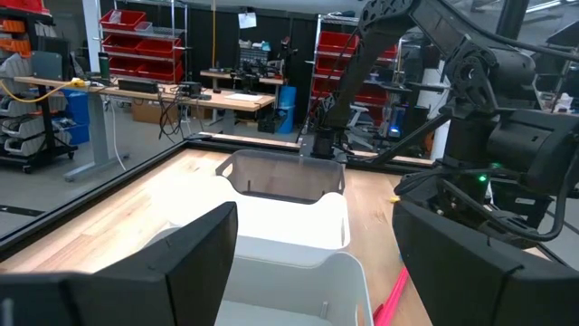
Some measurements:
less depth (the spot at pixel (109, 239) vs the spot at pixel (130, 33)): the spot at pixel (109, 239)
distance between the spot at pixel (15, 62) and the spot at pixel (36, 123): 51 cm
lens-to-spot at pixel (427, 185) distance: 36 cm
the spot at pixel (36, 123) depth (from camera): 247 cm
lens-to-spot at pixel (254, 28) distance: 459 cm
